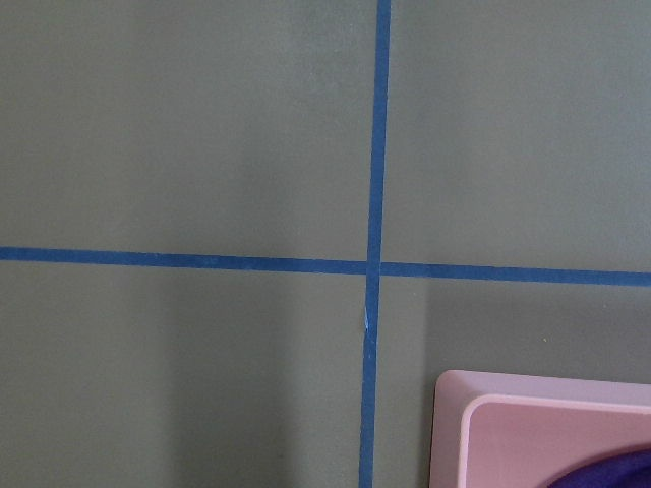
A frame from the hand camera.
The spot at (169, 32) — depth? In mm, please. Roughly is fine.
The depth is 347 mm.
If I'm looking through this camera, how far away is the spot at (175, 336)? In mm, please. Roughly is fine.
About 341 mm.
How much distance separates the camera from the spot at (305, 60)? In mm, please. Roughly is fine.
About 345 mm.
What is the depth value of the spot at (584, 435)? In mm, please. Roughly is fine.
Around 331 mm.
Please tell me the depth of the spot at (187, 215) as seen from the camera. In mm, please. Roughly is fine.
Close to 343 mm.
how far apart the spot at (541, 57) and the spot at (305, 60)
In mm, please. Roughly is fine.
About 173 mm apart.
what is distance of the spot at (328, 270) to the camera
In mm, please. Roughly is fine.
About 341 mm from the camera.
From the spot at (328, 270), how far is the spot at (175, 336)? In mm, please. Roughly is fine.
I'd say 120 mm.
